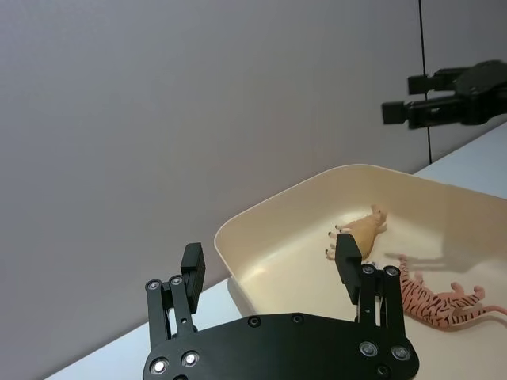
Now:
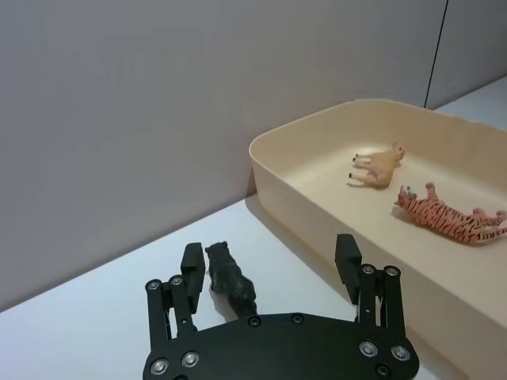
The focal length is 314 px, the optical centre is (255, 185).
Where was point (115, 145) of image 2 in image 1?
[86, 250]
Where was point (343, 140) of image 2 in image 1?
[327, 209]
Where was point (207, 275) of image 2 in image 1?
hidden
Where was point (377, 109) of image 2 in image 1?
[355, 175]
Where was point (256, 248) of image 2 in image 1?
hidden
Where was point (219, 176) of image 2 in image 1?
hidden
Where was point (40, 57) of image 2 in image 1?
[14, 197]
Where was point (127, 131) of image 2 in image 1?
[95, 238]
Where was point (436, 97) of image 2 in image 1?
[443, 144]
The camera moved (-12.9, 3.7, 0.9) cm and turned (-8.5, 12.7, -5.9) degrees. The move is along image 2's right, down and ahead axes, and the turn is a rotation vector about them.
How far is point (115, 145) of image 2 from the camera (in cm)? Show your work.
Same point in image 1: (86, 250)
Lens distortion: small
With the camera's turn undone = (86, 250) rotated by (8.5, -12.7, 5.9) degrees = (-18, 185)
Parallax in x = -18 - 115 = -133 px
Pixels from centre = -18 - 255 = -273 px
Depth = (focal length * move right - pixels from centre * move ahead) / parallax = (314 * (-12.9) - (-273) * 0.9) / (-133) = (-4050.6 - (-245.7)) / (-133) = -3804.9 / (-133) = 28.6 cm
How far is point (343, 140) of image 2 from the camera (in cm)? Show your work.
Same point in image 1: (327, 209)
Lens distortion: small
With the camera's turn undone = (327, 209) rotated by (8.5, -12.7, 5.9) degrees = (256, 166)
Parallax in x = 256 - 343 = -87 px
Pixels from centre = 256 - 255 = 1 px
Depth = (focal length * move right - pixels from centre * move ahead) / parallax = (314 * (-12.9) - 1 * 0.9) / (-87) = (-4050.6 - 0.9) / (-87) = -4051.5 / (-87) = 46.6 cm
